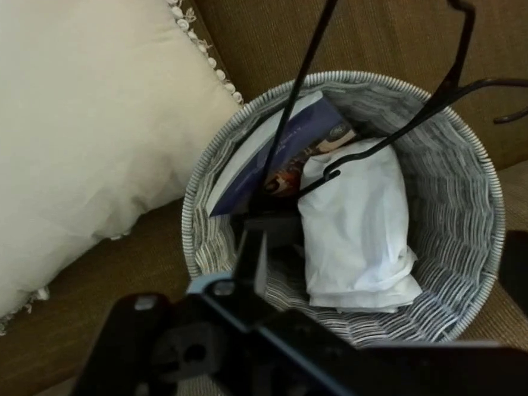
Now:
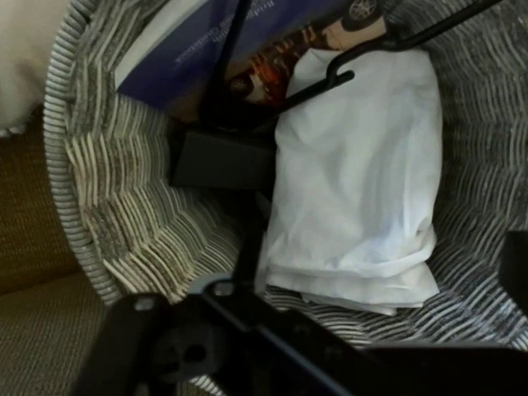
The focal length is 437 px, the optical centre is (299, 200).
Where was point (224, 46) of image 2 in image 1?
[262, 171]
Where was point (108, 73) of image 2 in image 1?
[204, 209]
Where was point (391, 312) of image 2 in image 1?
[394, 310]
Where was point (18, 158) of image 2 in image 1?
[125, 248]
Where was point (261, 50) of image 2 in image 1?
[281, 166]
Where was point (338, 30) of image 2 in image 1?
[325, 143]
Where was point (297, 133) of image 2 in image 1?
[312, 205]
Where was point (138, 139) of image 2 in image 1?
[219, 235]
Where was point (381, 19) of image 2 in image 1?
[351, 130]
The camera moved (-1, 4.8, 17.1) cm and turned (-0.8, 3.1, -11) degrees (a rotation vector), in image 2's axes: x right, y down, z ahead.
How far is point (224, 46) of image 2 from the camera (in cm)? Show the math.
In image 1: (262, 171)
Lens distortion: small
Corrected for the turn = (262, 171) rotated by (0.8, -3.1, 11) degrees = (245, 156)
Disparity in y = 156 - 46 = 110 px
Pixels from centre = 156 - 200 = -44 px
Depth = (focal length × move down - pixels from centre × move ahead) / disparity = (437 × 4.8 - (-44) × 17.1) / 110 = (2097.6 - (-752.4)) / 110 = 2850 / 110 = 25.9 cm
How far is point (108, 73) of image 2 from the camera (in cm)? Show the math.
In image 1: (204, 209)
Lens distortion: small
Corrected for the turn = (204, 209) rotated by (0.8, -3.1, 11) degrees = (180, 182)
Disparity in y = 182 - 73 = 109 px
Pixels from centre = 182 - 200 = -18 px
Depth = (focal length × move down - pixels from centre × move ahead) / disparity = (437 × 4.8 - (-18) × 17.1) / 109 = (2097.6 - (-307.8)) / 109 = 2405.4 / 109 = 22.1 cm
